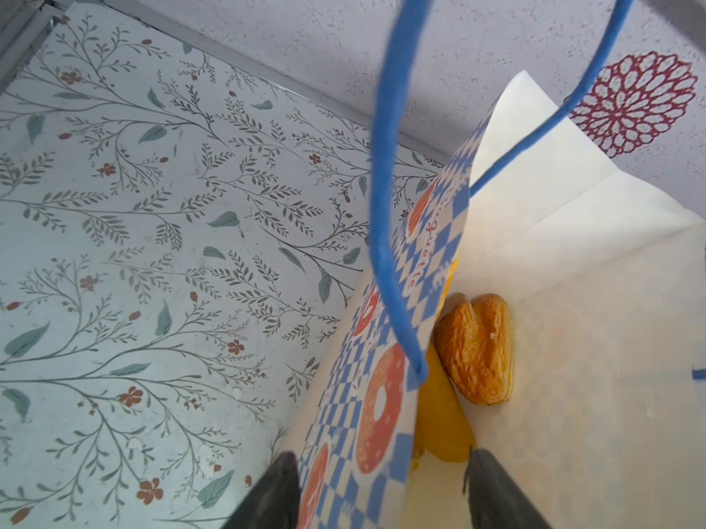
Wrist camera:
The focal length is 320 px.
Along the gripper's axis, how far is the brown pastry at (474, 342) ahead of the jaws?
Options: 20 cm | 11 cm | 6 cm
20 cm
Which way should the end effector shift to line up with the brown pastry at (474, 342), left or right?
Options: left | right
right
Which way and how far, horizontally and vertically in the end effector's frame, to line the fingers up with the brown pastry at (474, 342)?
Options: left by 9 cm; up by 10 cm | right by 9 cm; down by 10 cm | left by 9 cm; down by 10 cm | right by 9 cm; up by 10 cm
right by 9 cm; down by 10 cm
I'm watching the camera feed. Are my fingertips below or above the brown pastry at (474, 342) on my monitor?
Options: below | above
below
